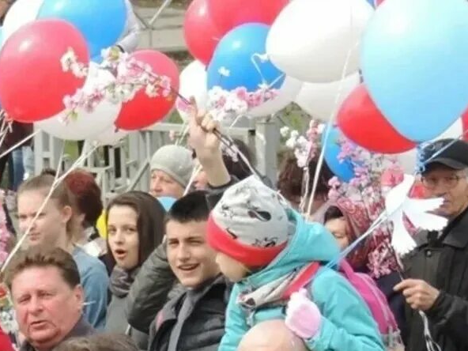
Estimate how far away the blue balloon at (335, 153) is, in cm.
1377.3
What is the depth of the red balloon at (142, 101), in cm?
1541.4
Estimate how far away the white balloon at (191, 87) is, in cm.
1635.9
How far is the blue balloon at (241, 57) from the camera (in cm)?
1396.9
